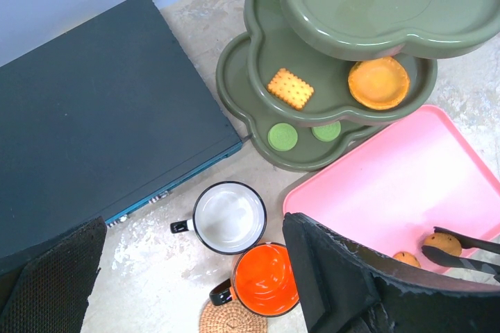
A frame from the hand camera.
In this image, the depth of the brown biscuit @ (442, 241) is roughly 431 mm.
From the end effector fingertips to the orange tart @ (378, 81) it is 280 mm.
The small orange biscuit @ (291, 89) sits 237 mm from the gripper's fingertips.
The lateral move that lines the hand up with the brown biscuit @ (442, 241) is 340 mm right.
